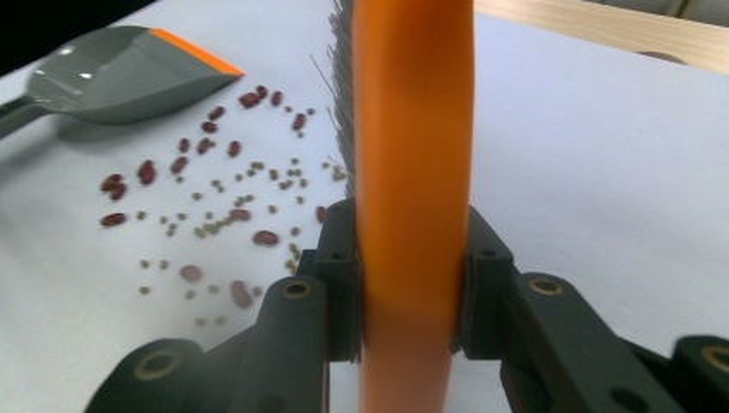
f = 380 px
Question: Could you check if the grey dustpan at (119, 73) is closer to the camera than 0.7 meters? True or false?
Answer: True.

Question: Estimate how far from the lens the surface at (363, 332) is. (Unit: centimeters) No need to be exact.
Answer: About 9 centimeters.

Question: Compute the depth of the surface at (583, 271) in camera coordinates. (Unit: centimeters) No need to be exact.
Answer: About 19 centimeters.

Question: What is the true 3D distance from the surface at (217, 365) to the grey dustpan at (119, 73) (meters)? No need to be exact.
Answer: About 0.43 meters.

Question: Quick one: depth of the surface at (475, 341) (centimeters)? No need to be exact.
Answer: About 8 centimeters.

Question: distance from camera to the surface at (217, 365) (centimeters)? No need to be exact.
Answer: About 6 centimeters.

